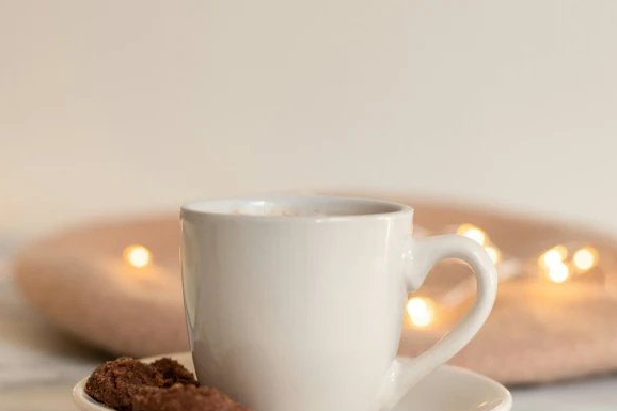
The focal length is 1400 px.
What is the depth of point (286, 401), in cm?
40.2
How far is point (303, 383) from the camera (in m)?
0.399
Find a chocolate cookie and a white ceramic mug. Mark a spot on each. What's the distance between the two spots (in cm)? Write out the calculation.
Chocolate cookie: pixel (193, 407), depth ~ 37.9 cm
White ceramic mug: pixel (314, 303), depth ~ 39.3 cm
Gap across the image ~ 4.3 cm
Depth gap = 39.3 - 37.9 = 1.4 cm
Total distance = sqrt(gap across the image**2 + depth gap**2) = sqrt(4.3**2 + 1.4**2) = 4.5 cm
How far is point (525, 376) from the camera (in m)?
0.508
